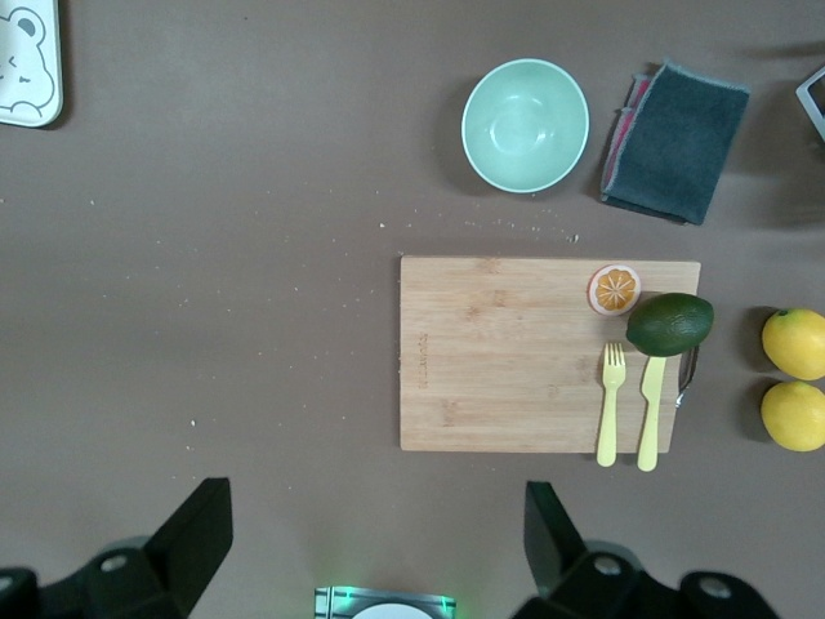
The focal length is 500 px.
Distance from the fingertips to the cutting board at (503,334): 16.5 inches.
The sideways and vertical offset from the gripper's axis to the blue bowl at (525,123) is 4.9 inches to the right and 8.3 inches up.
Along the gripper's pointing direction, the blue bowl lies ahead of the fingertips by 14.4 inches.
